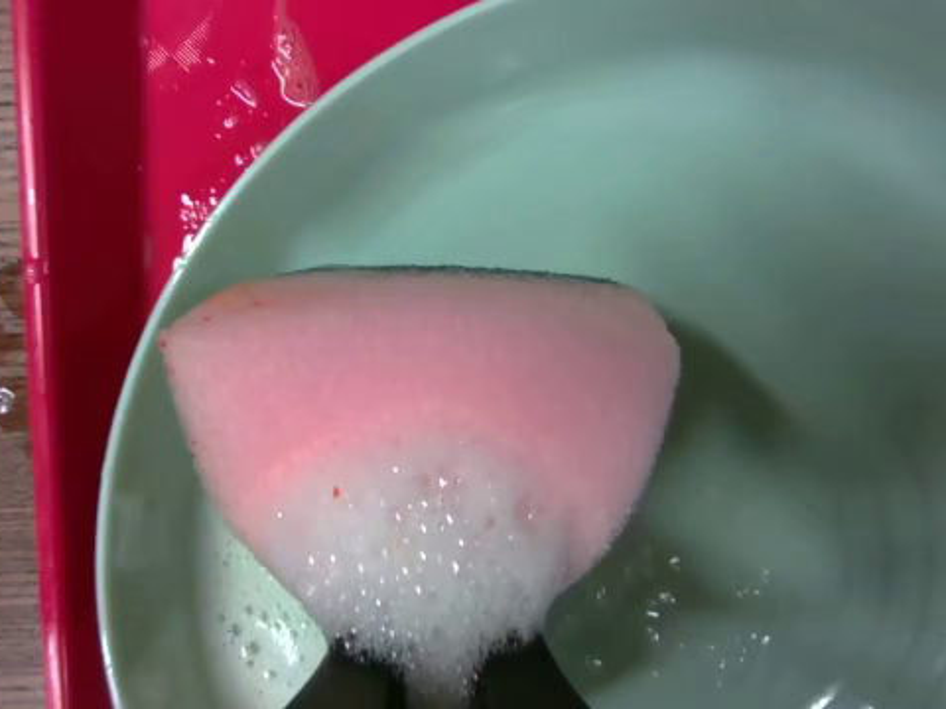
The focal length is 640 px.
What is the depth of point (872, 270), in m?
0.10
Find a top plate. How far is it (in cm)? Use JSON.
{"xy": [787, 160], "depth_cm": 10.1}
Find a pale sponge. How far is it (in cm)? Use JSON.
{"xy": [424, 406], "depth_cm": 7.4}
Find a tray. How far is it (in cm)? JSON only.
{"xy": [164, 81], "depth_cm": 11.6}
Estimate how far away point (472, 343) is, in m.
0.08
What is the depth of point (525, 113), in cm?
10.0
